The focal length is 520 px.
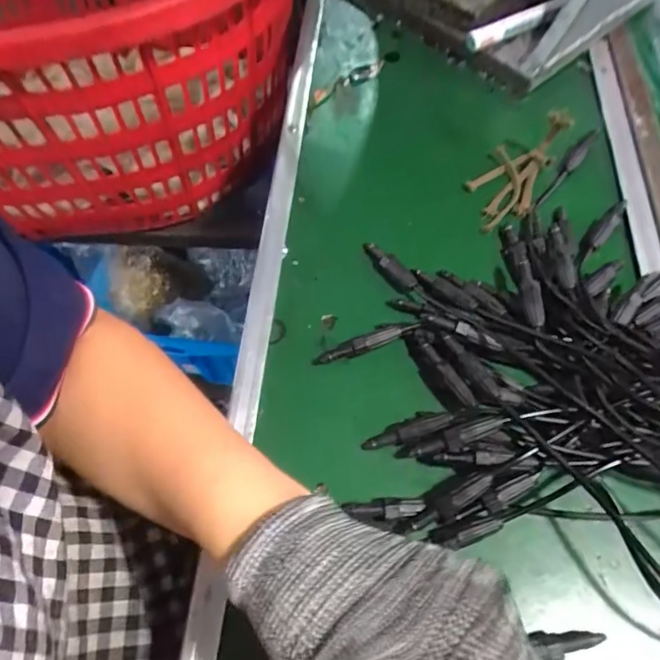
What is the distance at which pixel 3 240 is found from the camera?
252mm

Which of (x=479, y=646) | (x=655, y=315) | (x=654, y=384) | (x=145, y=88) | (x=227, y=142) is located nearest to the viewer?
(x=479, y=646)

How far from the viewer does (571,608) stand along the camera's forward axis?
0.27 metres

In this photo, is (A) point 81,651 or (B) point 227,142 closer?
(A) point 81,651

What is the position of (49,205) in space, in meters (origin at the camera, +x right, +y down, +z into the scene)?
(-0.316, -0.140, 0.591)

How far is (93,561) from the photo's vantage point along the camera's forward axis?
31.0 centimetres

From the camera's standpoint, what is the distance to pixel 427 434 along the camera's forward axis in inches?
11.82

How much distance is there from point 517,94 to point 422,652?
45.1 cm

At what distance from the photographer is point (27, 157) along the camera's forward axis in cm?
51.0

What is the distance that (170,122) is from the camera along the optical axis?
523 millimetres

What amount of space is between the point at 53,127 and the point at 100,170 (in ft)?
0.24

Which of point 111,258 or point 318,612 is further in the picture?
point 111,258

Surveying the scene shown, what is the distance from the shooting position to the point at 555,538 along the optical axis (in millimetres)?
288

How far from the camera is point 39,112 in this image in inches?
18.00

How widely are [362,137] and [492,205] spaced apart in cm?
13.5

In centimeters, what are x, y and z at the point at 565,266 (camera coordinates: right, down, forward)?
(15.5, -4.1, 34.4)

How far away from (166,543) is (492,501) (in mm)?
220

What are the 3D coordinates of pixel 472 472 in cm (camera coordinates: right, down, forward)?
(7.8, 7.8, 28.6)

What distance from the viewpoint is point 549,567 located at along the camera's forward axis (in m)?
0.28

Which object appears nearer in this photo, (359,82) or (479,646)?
(479,646)

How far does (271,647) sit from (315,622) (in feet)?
0.06

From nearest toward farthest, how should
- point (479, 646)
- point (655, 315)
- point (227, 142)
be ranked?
point (479, 646) < point (655, 315) < point (227, 142)
